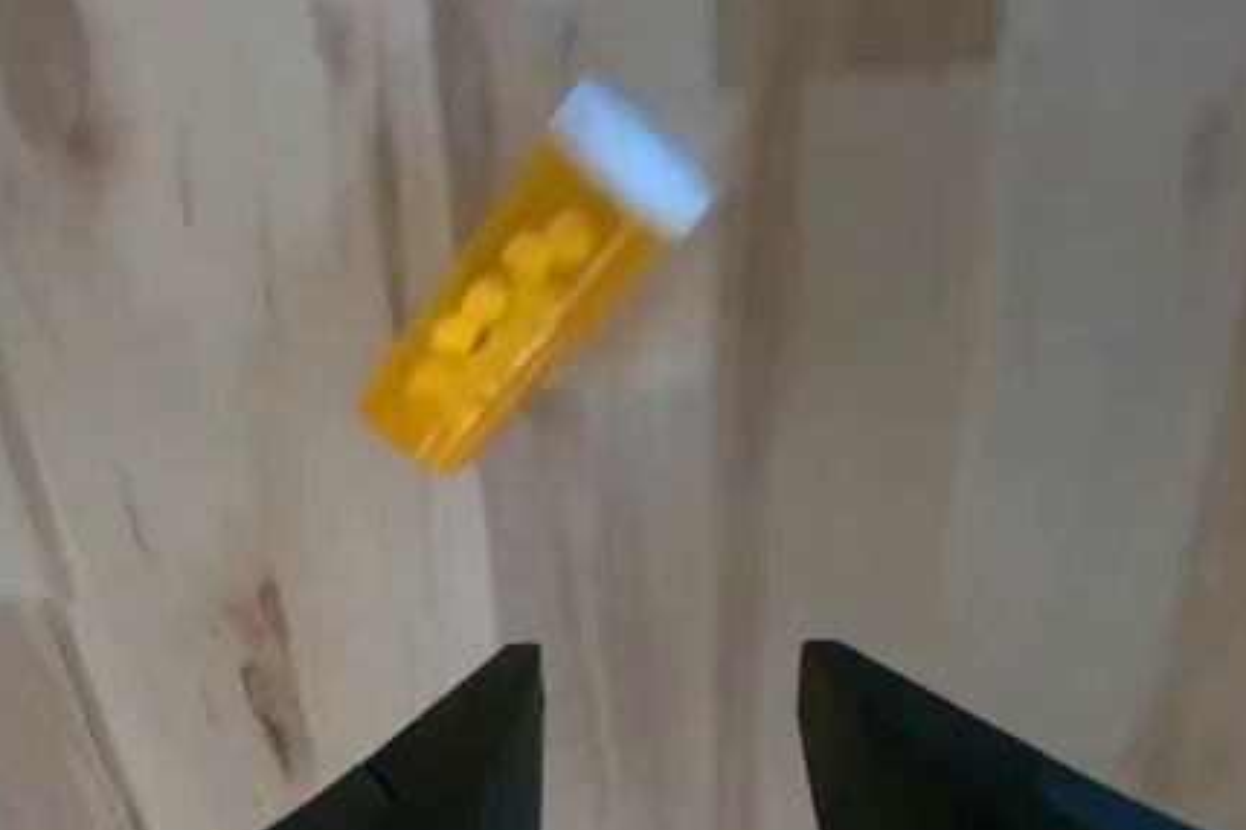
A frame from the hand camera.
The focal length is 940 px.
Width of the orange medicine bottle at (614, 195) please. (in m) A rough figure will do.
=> Just about 0.02 m.
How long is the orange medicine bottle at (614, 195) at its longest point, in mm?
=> I make the orange medicine bottle at (614, 195) about 66 mm.
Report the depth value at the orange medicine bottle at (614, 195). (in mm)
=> 141 mm, roughly.
